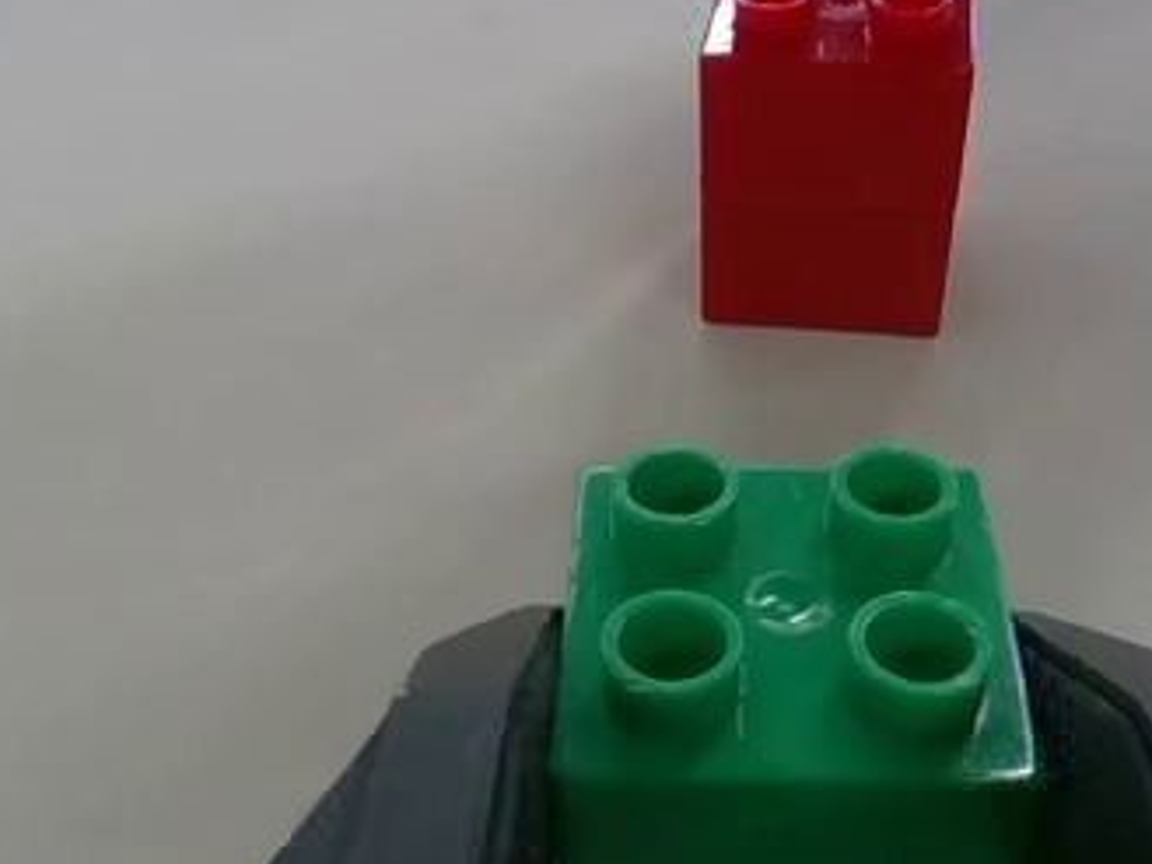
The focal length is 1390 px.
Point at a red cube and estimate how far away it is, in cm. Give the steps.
Location: (835, 57)
Edge pixels: (703, 125), (965, 132)
Apparent size = sqrt((965 - 703)^2 + (132 - 125)^2) = 262 px
Real size: about 3.0 cm
Distance = focal length * real size / apparent size = 1390 * 3.0 / 262 = 15.9 cm
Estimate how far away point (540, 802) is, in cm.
8.5
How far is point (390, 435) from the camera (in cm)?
16.3
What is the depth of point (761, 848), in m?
0.089
